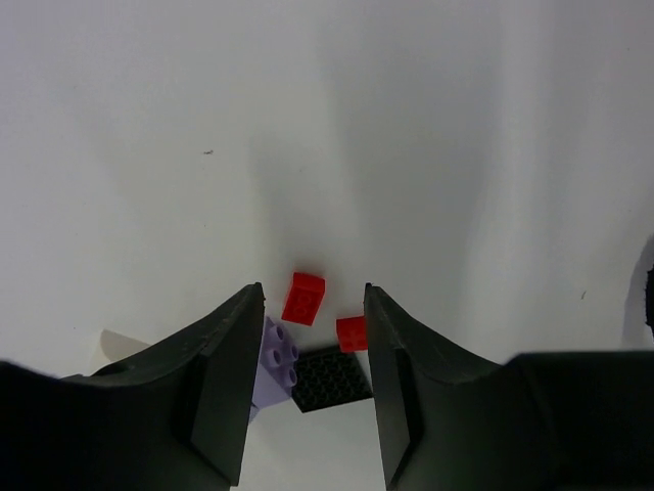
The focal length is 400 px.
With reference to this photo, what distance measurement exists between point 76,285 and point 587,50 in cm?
24.6

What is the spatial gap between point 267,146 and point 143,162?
5.2 cm

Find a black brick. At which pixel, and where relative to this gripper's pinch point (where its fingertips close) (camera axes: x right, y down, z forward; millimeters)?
(331,377), offset (7, 60, 89)

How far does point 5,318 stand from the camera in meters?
0.216

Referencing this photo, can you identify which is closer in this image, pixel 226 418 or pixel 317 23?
pixel 226 418

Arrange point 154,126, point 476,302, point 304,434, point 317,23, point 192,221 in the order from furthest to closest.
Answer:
point 304,434
point 476,302
point 192,221
point 154,126
point 317,23

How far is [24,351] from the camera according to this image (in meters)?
0.230

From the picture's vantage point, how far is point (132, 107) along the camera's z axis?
15.2 centimetres

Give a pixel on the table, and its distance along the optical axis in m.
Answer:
(154, 152), 0.163 m

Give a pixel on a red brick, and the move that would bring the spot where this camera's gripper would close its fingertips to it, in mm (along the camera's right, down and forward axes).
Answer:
[302, 299], offset (-7, 7, 46)

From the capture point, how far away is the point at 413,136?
15.9cm

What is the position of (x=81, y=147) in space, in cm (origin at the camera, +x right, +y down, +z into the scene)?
(-10.2, -4.0, 16.1)

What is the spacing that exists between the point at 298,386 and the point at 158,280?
0.336 ft

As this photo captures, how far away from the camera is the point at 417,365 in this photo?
2.93 inches

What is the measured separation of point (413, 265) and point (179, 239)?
0.112m

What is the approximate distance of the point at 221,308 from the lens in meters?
0.119

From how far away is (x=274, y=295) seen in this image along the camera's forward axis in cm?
20.6

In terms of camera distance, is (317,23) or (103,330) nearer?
(317,23)

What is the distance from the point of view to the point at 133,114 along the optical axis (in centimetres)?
15.4

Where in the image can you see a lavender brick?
(276, 363)

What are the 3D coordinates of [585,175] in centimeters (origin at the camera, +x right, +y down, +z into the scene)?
(10.7, -3.0, 16.8)
